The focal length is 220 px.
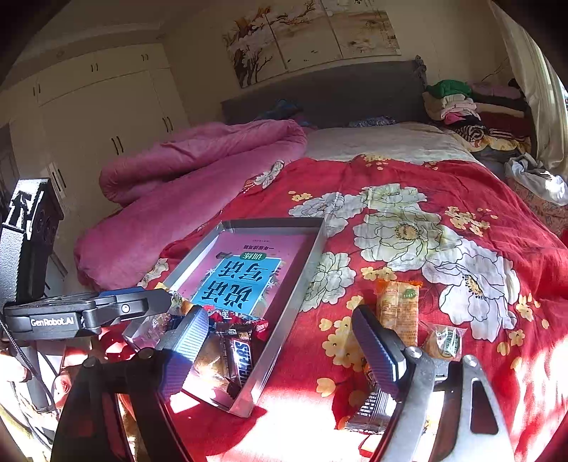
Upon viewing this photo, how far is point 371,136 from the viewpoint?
1034 mm

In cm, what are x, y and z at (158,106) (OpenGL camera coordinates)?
(-154.8, 178.1, -198.5)

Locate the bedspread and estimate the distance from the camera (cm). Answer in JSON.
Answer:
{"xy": [462, 199], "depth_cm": 32.2}

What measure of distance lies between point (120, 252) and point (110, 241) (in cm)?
4.1

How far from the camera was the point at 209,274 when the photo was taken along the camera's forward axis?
354 millimetres

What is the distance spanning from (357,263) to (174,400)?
28.6cm

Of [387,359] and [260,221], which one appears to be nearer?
[387,359]

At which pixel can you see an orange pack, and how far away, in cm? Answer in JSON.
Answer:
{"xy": [398, 313], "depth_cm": 17.4}

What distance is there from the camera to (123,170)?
67.2cm

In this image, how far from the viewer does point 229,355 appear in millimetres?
180

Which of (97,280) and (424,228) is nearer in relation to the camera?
(424,228)

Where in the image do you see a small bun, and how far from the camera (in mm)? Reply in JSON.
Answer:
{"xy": [444, 343], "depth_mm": 138}

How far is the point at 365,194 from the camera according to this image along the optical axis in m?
0.440

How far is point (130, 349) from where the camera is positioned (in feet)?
0.817

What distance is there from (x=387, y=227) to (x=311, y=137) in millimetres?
1290

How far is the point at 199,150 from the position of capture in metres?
0.756

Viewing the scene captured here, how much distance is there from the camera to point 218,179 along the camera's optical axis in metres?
0.632

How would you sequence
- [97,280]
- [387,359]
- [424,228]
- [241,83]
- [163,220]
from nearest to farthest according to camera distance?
[387,359], [424,228], [97,280], [163,220], [241,83]

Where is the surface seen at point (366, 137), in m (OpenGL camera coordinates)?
(0.471, 0.621, -1.037)

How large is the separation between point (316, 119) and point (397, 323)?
82.90 inches
